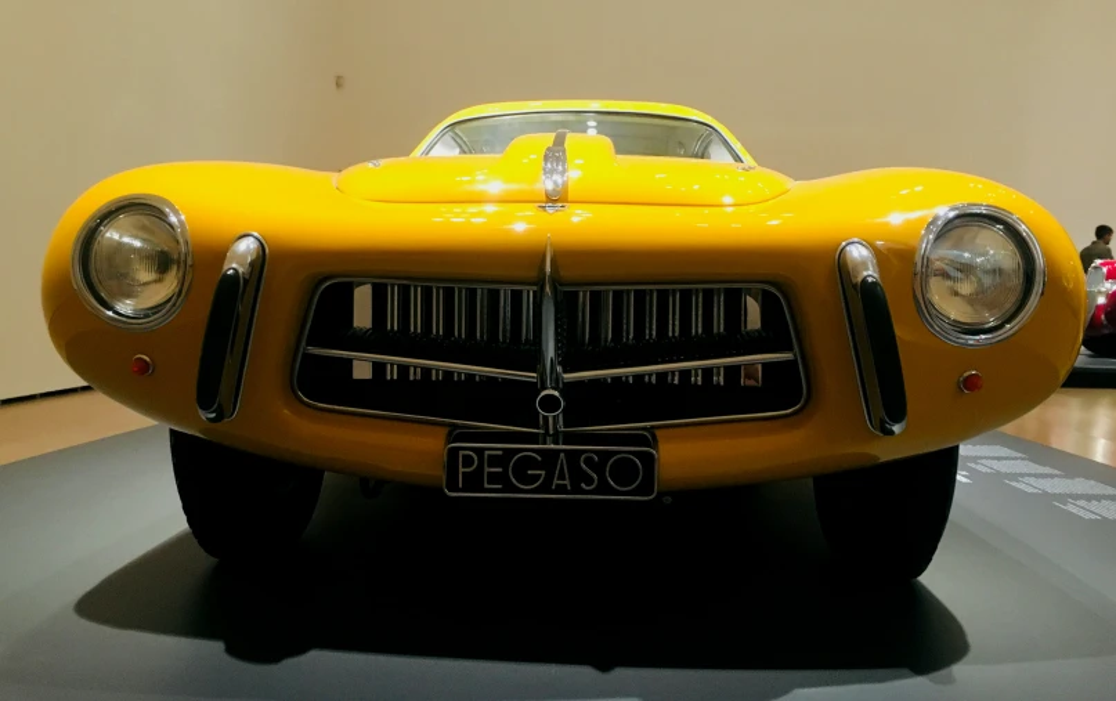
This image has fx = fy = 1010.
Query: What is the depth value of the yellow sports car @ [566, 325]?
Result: 5.4 feet
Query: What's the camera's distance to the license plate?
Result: 4.9 feet
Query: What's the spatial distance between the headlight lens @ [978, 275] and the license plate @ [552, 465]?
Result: 2.2 feet
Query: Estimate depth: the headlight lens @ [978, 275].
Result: 4.9 feet
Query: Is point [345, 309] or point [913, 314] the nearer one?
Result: Point [913, 314]
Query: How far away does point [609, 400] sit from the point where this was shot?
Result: 5.4 feet
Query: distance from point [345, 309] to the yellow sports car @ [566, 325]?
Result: 1.2 feet
